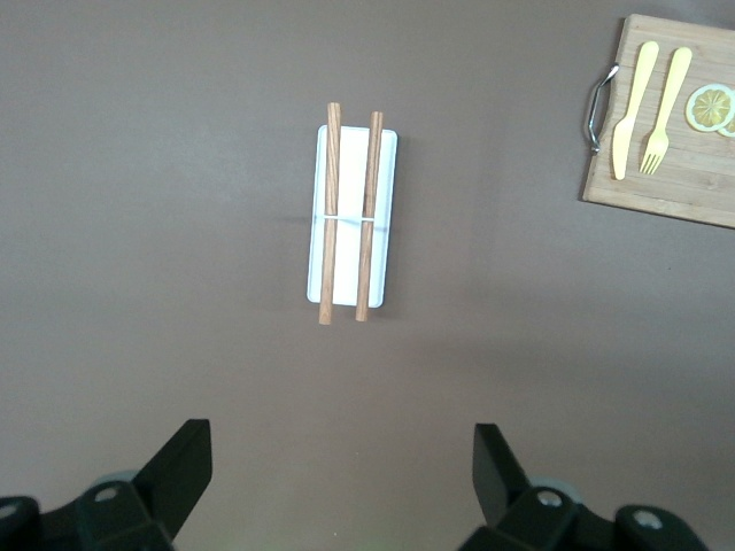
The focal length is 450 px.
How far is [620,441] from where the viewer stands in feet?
2.141

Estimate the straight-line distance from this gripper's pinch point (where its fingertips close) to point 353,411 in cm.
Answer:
50.6

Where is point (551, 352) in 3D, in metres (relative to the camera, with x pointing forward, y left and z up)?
(0.637, -0.260, -0.104)

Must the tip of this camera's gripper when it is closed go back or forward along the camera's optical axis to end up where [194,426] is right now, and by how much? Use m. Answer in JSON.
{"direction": "back", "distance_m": 0.019}

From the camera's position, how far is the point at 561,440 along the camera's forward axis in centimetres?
65.4

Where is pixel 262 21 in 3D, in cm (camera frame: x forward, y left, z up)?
(58.4, 14.4, 34.3)

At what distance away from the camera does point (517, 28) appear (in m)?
0.581

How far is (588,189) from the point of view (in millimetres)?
597

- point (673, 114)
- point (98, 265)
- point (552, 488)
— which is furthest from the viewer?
point (98, 265)

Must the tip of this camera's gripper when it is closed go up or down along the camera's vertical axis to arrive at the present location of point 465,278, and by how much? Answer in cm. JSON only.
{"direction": "up", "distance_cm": 6.5}

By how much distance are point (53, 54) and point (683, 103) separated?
0.836 metres

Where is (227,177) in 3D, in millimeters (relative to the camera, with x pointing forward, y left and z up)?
(611, 197, 142)

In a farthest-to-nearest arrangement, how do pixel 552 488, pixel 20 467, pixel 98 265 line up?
pixel 20 467
pixel 98 265
pixel 552 488

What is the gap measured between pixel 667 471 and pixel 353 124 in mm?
683

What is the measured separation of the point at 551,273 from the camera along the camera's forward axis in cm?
62.2

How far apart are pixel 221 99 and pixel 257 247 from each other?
20.5cm

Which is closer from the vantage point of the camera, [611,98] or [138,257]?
[611,98]

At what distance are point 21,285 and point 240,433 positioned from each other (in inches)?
14.98

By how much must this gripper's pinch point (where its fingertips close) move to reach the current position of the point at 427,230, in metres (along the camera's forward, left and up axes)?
(0.453, -0.089, 0.132)

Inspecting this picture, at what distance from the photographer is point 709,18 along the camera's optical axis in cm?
57.5

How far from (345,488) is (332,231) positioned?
0.409 m

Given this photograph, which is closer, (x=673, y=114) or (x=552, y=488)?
(x=552, y=488)

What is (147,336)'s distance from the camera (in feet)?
2.107

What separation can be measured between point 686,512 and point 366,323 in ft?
1.841

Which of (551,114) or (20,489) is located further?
(20,489)

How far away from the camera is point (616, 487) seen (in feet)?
2.171

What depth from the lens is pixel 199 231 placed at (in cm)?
62.2
